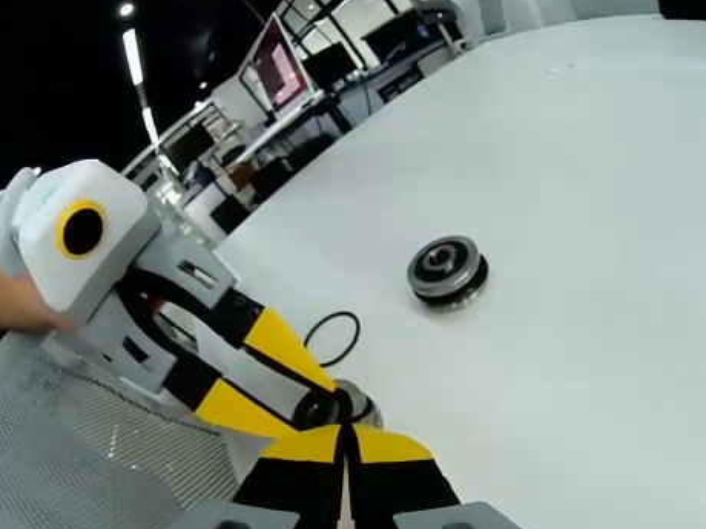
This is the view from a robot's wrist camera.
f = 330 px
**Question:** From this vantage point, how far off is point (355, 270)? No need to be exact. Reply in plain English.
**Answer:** It's 248 millimetres away.

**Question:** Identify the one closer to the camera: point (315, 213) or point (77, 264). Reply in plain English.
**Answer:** Point (77, 264) is in front.

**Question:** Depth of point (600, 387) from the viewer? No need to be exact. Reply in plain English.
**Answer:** Roughly 90 millimetres from the viewpoint.

